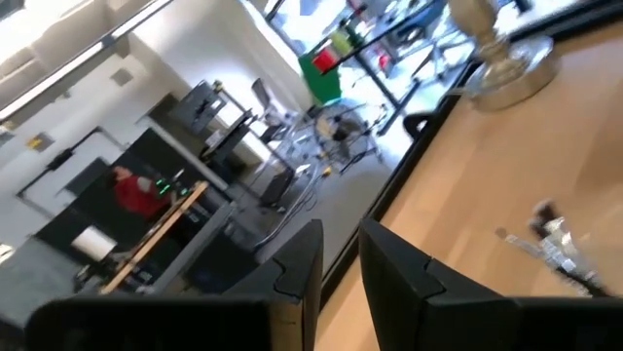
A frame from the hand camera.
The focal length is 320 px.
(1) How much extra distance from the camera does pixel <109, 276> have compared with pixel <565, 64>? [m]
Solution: 2.59
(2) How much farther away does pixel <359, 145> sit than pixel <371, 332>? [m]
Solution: 2.57
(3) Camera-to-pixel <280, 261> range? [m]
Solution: 0.07
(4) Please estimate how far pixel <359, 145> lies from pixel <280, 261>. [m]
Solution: 2.92
